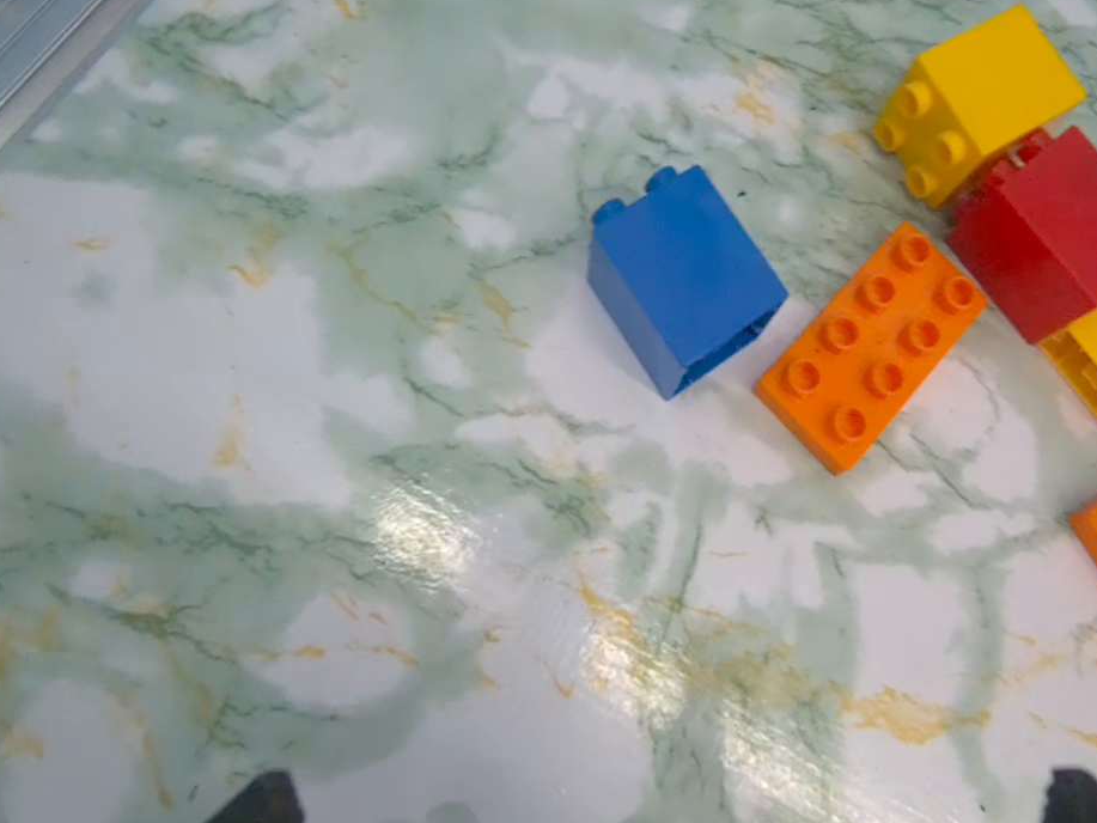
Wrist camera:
Would pulling the blue brick at pixel (684, 280) toward the yellow brick at pixel (988, 86) mean dragging it to the left in the image?

No.

After a horizontal flip of this frame, like a selfie preview, where would the yellow brick at pixel (988, 86) appear: right or left?

Left.

If this photo were flipped top-to-bottom, would the red plastic cube at pixel (1052, 231) be to the right or left of the blue brick at pixel (684, 280)?

Right.

One statement says the red plastic cube at pixel (1052, 231) is right of the image centre; another says it is left. Which should be accepted, the second or the first?

The first.

